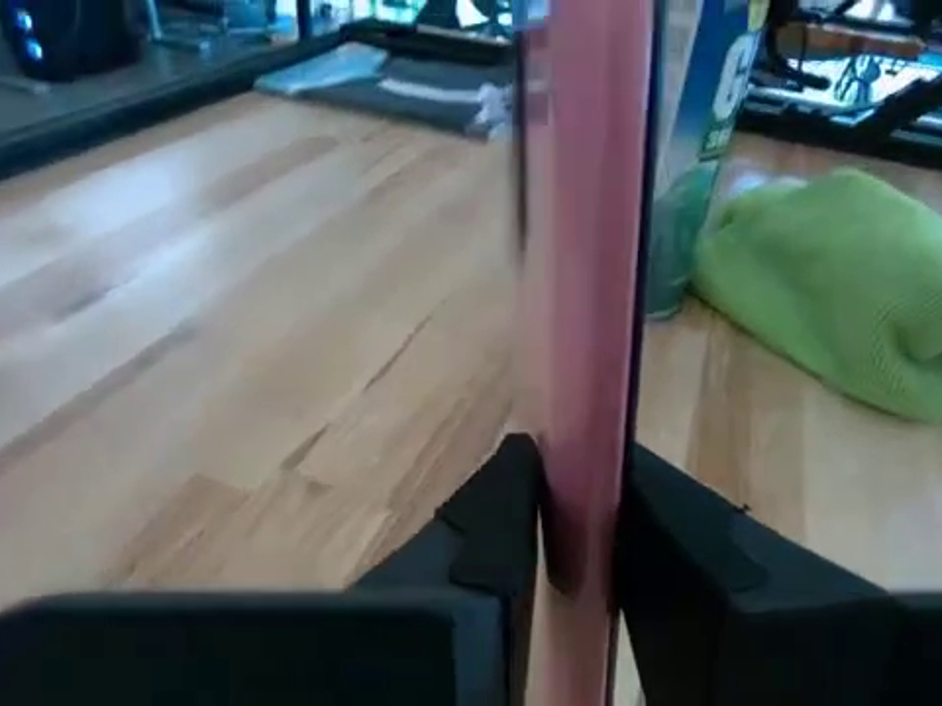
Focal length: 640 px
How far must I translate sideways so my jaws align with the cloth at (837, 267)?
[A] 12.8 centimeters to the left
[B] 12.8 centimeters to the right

B

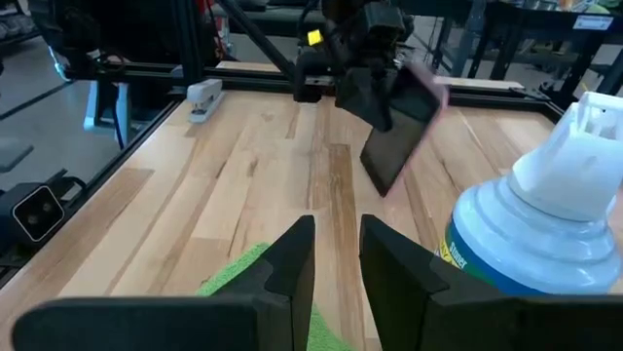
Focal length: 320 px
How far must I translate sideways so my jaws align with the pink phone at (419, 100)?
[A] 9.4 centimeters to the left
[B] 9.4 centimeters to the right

B

